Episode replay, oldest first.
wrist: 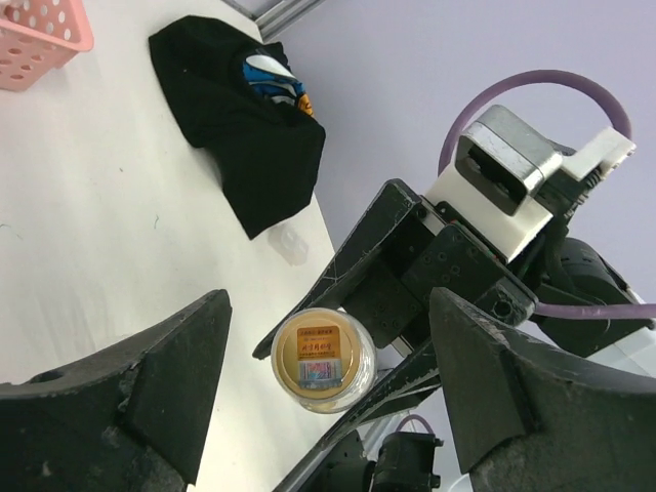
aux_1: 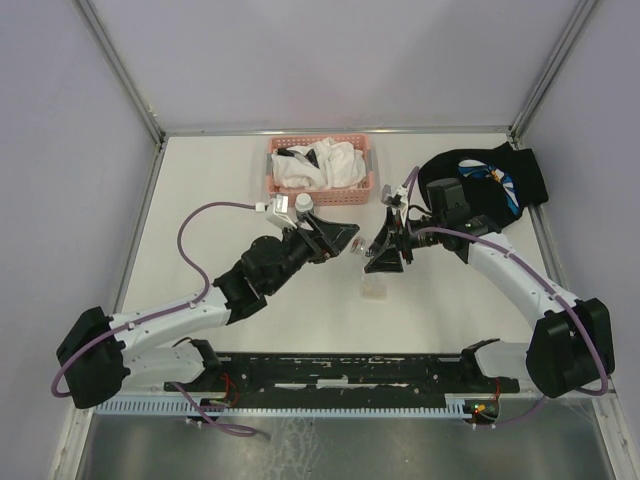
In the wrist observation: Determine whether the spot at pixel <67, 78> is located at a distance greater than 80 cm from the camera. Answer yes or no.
No
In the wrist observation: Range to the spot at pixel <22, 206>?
30.2 cm
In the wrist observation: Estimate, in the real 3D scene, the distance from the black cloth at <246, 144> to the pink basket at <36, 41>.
24.1 cm
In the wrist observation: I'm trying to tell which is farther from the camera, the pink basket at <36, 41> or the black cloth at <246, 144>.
The black cloth
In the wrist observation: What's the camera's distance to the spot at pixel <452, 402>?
12.0 cm
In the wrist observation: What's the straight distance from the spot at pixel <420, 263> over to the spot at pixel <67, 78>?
37.3 cm
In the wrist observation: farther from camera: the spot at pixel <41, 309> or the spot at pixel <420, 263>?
The spot at pixel <41, 309>
